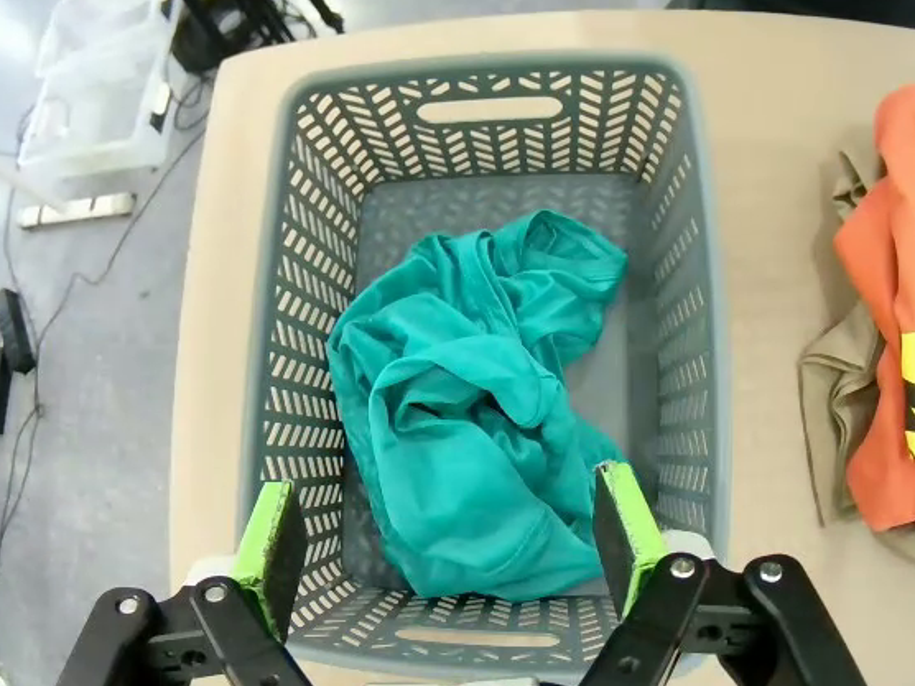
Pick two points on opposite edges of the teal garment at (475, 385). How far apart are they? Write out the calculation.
Physical span ~ 20.5 cm
Edges: (473, 591), (477, 232)
Apparent span = sqrt((477 - 473)**2 + (591 - 232)**2) = 359 px
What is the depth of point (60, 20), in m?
1.667
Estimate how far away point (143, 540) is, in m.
1.304
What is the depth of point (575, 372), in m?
0.369
